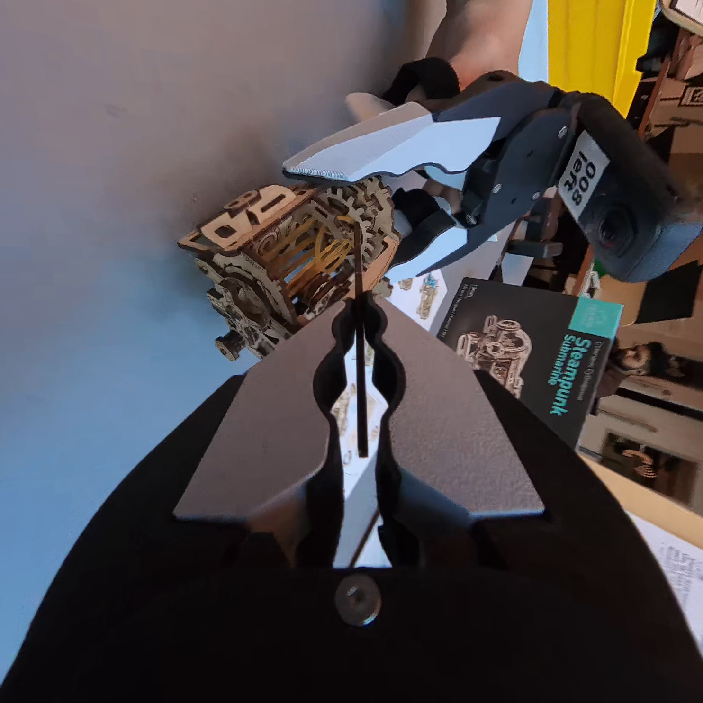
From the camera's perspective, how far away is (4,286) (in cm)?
13.4

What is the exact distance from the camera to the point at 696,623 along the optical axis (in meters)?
0.371

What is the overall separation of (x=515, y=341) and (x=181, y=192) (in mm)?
354

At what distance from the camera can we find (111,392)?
17.4 cm

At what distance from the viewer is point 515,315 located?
1.376ft

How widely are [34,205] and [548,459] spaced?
0.572 ft

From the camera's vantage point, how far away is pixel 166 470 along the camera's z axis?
0.243 feet

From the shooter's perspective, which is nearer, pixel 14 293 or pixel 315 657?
pixel 315 657

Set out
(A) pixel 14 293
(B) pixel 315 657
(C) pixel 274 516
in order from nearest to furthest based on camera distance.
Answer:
(B) pixel 315 657
(C) pixel 274 516
(A) pixel 14 293

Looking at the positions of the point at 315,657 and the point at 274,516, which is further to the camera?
the point at 274,516

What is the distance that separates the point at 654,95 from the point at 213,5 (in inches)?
120.20

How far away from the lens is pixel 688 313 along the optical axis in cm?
162.3

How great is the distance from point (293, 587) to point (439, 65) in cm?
21.0

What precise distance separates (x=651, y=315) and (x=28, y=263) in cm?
226.0

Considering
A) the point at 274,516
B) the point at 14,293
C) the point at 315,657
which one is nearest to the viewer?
the point at 315,657

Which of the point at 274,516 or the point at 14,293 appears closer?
the point at 274,516

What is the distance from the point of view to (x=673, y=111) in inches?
158.17

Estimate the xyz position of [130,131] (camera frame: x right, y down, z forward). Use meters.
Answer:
(-0.086, -0.086, 0.148)

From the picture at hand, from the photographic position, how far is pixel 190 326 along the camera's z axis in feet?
0.638

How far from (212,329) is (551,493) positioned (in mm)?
179

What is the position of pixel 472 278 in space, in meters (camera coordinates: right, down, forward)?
(0.151, -0.091, 0.464)

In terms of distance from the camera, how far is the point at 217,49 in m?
0.163

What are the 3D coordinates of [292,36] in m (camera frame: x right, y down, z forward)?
(-0.030, -0.162, 0.189)
